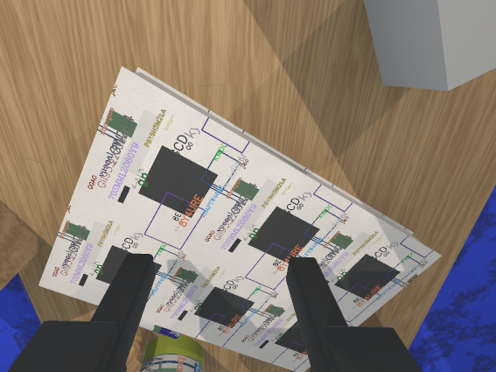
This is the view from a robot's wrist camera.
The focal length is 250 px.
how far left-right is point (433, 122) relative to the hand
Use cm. right by 11.7
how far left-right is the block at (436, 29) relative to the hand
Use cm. right by 7.4
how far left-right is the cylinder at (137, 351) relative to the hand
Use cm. left by 6.2
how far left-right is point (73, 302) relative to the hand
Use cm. left by 11.1
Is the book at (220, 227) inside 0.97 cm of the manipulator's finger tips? no
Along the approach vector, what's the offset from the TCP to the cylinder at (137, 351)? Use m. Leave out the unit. 0.022
